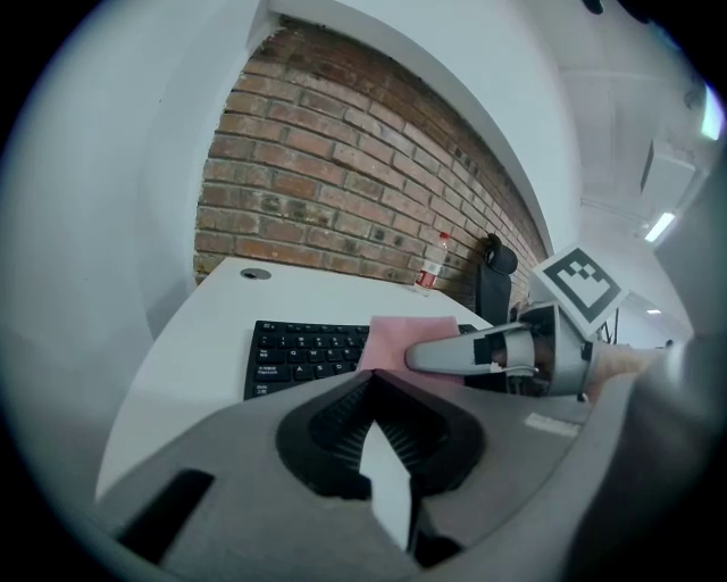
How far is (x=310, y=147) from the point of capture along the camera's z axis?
1.131 ft

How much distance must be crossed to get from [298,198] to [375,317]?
38.2 cm

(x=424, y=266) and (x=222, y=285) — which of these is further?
(x=424, y=266)

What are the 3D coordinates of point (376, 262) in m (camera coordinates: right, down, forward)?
(0.031, -0.090, 0.566)

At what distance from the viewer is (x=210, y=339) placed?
0.155 m

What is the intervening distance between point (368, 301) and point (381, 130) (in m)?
0.488

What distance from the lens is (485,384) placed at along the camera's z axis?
125 mm

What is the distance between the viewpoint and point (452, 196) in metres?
0.585

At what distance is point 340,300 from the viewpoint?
14.10 inches

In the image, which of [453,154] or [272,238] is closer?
[272,238]

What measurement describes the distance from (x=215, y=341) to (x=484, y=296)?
83.9 centimetres

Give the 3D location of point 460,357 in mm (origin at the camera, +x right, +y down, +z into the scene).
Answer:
(71, 52, 116)

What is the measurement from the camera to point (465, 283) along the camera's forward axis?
0.853m

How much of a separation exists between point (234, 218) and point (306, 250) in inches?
8.02

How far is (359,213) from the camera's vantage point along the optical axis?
1.553 feet

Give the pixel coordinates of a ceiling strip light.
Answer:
[660,226]

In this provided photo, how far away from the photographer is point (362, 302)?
15.13 inches

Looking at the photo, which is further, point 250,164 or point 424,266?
point 424,266
